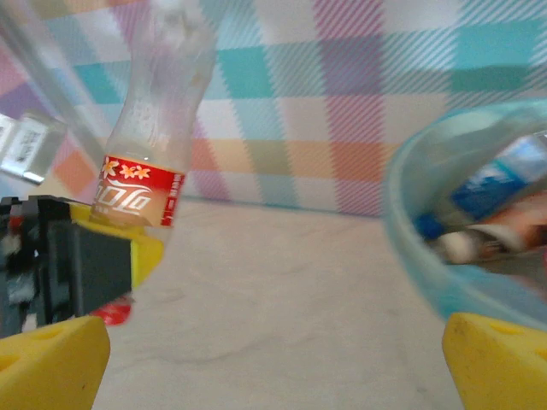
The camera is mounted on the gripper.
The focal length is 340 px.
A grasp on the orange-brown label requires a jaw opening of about 5.6 centimetres.
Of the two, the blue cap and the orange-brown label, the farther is the blue cap.
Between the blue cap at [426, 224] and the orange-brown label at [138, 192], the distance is 32.6 centimetres.
